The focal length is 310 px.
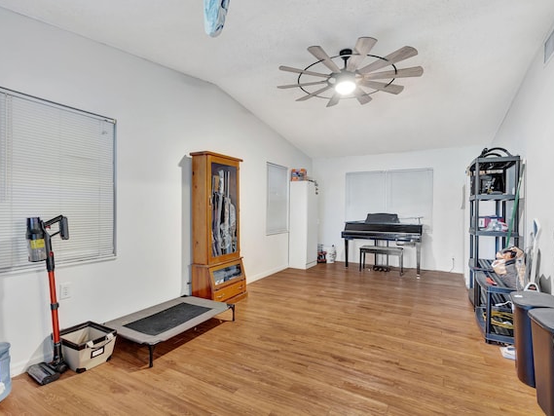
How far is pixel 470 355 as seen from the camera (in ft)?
8.46

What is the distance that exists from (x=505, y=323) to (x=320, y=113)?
3477 millimetres

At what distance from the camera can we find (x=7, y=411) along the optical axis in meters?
1.89

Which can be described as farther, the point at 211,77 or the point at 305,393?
the point at 211,77

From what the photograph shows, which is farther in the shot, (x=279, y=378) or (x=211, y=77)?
(x=211, y=77)

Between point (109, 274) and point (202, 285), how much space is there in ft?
3.63

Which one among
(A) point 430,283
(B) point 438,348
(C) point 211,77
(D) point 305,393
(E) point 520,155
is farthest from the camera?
(A) point 430,283

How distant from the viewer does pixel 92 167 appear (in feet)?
9.29

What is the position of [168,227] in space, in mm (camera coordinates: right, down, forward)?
(-1264, 228, 3588)

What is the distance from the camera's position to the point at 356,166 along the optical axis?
6650 millimetres

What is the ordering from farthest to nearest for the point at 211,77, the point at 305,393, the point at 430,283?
the point at 430,283 > the point at 211,77 > the point at 305,393

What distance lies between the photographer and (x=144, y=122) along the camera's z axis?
3.29 m

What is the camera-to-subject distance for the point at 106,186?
9.66 feet

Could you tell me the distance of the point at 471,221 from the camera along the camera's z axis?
143 inches

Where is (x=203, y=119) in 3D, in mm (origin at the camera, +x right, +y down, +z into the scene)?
(-965, -1169, 4052)

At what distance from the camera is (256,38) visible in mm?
2924

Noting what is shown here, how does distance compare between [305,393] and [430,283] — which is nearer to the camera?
[305,393]

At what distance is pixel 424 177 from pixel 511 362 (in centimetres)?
415

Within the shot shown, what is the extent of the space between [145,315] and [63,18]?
2.67 meters

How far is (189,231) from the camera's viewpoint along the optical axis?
385 centimetres

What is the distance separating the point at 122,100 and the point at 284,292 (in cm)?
313

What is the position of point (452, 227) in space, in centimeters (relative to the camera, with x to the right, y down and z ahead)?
(329, 37, 577)

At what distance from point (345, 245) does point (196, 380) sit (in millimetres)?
4734
